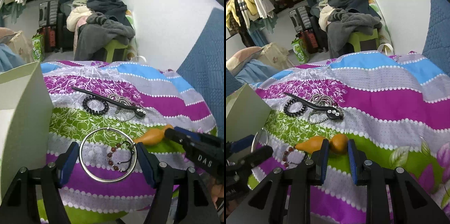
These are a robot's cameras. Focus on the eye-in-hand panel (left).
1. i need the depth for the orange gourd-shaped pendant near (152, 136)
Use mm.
166 mm
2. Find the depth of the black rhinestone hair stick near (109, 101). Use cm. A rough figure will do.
23 cm
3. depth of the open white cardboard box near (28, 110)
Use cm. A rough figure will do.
9 cm
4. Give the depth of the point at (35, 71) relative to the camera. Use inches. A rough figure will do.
4 in
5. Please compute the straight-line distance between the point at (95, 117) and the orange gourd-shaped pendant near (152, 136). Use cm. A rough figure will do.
11 cm
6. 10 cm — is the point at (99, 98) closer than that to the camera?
no
